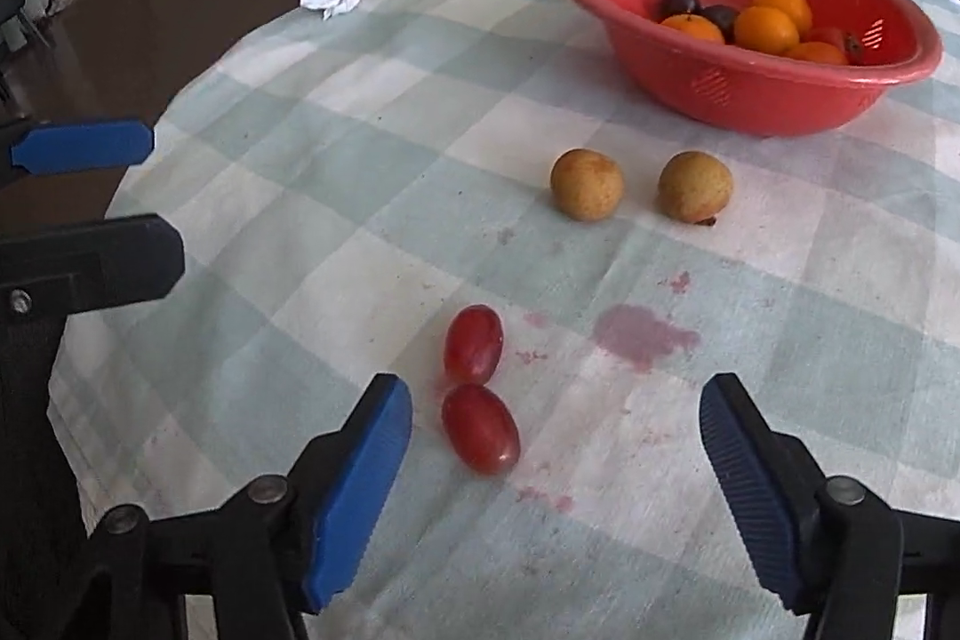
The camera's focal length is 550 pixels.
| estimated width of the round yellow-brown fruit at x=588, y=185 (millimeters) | 27 |
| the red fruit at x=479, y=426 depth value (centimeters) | 14 |
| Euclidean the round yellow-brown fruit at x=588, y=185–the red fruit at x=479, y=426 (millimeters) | 96 |
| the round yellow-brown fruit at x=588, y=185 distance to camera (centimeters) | 20 |
